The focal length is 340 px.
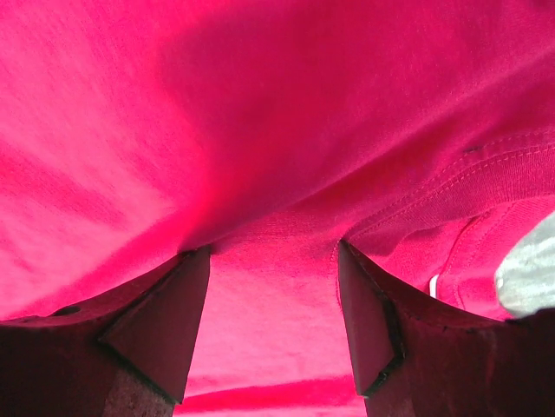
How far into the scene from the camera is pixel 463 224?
0.464ft

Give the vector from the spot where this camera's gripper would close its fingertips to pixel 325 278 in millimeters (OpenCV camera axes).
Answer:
(24, 15, 9)

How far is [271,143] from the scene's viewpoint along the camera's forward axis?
4.41 inches

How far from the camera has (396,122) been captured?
0.105 meters

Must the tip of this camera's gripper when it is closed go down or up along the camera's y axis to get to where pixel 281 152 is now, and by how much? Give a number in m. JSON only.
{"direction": "up", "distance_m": 0.036}

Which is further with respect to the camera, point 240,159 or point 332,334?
point 332,334

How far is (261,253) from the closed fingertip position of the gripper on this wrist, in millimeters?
5

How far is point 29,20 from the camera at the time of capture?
8.6 cm

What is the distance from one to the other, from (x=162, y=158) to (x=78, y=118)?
27mm

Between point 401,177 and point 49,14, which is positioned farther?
point 401,177

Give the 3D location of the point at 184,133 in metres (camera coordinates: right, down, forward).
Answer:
(-0.032, -0.024, 0.109)

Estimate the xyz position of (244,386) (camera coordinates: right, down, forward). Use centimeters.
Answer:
(-2.8, 12.9, 24.4)

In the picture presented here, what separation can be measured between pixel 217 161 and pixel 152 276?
42mm

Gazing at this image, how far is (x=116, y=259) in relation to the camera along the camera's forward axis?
151 millimetres

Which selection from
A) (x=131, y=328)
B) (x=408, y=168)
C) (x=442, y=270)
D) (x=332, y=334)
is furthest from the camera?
(x=332, y=334)

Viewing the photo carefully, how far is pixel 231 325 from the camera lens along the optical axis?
18.9 cm

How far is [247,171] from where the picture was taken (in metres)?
0.118

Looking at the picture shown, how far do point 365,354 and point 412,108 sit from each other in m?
0.073

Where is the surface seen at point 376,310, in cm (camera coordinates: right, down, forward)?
(2.3, 2.5, 8.3)

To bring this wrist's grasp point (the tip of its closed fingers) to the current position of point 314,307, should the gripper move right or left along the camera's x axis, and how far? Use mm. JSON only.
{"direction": "right", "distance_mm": 21}

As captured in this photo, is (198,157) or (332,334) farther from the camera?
(332,334)

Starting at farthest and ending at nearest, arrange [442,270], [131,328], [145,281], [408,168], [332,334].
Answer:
[332,334] → [442,270] → [408,168] → [145,281] → [131,328]

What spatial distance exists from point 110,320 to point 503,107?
0.409ft

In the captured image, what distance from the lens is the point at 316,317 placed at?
7.22 inches

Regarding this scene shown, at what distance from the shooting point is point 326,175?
0.119 metres

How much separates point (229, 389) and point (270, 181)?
194mm

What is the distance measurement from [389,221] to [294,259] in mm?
43
